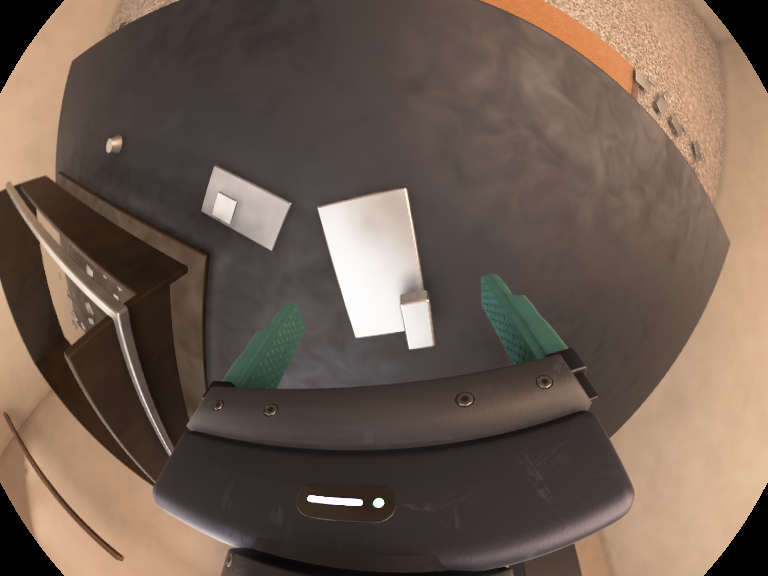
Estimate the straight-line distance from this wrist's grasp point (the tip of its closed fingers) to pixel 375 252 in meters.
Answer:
0.116

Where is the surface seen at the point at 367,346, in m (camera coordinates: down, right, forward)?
(0.073, -0.021, 0.319)

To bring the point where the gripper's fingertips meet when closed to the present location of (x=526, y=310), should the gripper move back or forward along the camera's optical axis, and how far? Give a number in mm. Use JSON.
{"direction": "back", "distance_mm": 52}

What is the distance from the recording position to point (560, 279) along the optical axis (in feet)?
0.876

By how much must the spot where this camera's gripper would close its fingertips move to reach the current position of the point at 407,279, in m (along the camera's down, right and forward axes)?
(-0.018, 0.022, 0.118)

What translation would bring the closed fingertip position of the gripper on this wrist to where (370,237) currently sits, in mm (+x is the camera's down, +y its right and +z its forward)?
(-59, -16, 100)

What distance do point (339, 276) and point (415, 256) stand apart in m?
0.082

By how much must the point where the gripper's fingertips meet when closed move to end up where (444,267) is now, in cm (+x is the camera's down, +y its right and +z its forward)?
(-3.1, 6.1, 11.6)

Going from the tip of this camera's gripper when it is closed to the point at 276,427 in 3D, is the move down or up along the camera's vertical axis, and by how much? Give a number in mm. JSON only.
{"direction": "down", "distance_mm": 26}

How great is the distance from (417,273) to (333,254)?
0.089 metres

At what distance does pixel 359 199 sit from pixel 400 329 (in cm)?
15.2

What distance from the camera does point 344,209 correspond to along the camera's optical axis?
24.1 centimetres

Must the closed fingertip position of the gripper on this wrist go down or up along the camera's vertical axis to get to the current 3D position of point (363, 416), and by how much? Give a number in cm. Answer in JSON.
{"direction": "down", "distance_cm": 2.1}

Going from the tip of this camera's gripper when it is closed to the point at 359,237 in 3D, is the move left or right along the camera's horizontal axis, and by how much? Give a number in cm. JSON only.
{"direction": "left", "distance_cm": 2.7}

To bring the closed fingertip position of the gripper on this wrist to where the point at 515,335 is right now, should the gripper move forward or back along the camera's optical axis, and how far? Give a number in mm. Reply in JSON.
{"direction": "back", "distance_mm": 57}

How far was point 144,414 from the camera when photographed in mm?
187

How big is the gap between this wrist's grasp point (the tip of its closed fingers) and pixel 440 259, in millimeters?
132

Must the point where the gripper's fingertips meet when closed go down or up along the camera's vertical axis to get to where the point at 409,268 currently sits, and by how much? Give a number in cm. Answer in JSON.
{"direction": "up", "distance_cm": 3.0}

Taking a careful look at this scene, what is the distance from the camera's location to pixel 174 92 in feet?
0.586

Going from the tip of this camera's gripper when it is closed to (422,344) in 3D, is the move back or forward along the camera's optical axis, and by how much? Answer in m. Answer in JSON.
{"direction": "forward", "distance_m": 0.118}
